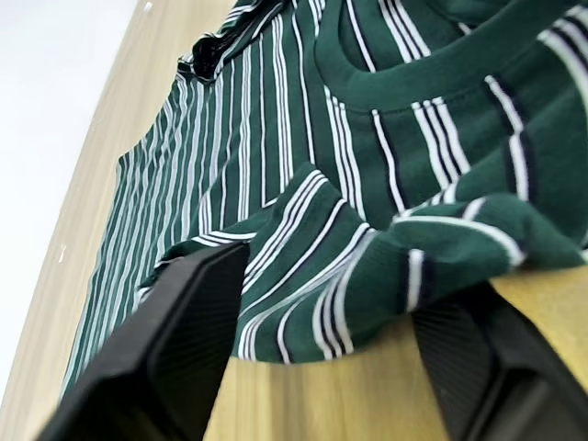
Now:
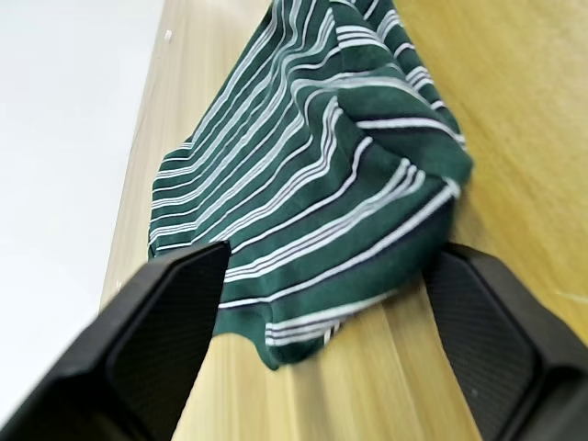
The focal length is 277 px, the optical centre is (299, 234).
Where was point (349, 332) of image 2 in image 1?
moved
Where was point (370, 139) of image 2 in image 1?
moved
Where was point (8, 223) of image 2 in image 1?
out of view
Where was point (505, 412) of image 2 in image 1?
on the gripper
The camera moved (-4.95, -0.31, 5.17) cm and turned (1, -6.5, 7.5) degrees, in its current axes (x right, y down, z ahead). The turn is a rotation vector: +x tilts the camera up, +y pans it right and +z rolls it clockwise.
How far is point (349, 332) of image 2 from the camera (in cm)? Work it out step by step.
Match in image 1: it moved, so can't triangulate
Depth by eye ≈ 11.7 cm
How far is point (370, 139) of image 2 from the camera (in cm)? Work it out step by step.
Match in image 1: it moved, so can't triangulate
Depth by eye ≈ 10.8 cm
